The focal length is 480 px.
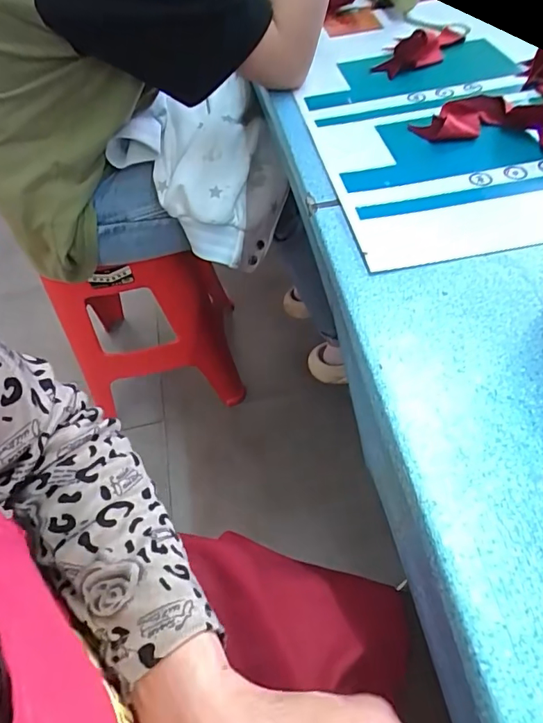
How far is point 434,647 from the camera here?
0.923 feet

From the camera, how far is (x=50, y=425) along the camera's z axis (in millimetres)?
286

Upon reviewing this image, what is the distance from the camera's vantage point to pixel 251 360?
1.44m

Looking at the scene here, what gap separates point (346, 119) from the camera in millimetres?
527

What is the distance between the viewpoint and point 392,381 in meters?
0.33

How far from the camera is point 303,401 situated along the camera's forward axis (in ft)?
3.66

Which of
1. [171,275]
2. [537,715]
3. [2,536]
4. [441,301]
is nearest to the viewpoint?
[2,536]

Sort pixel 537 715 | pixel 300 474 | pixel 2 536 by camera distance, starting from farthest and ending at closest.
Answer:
pixel 300 474, pixel 537 715, pixel 2 536

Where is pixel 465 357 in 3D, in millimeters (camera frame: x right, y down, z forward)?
(135, -3, 333)

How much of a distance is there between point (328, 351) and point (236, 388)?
11.19 inches

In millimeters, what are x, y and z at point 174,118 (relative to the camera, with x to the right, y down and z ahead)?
(-136, -341, 671)

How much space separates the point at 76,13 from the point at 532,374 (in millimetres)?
581

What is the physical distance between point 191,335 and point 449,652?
84.8 centimetres

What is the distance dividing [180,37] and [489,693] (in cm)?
68.1

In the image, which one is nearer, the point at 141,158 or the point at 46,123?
the point at 46,123

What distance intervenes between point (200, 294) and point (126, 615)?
2.717ft

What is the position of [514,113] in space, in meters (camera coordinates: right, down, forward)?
(0.244, -0.249, 0.480)

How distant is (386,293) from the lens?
1.232ft

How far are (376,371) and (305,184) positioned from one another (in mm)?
235

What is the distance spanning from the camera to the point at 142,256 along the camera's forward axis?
808mm

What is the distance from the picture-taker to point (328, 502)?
43.28 inches

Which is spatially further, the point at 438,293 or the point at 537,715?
the point at 438,293
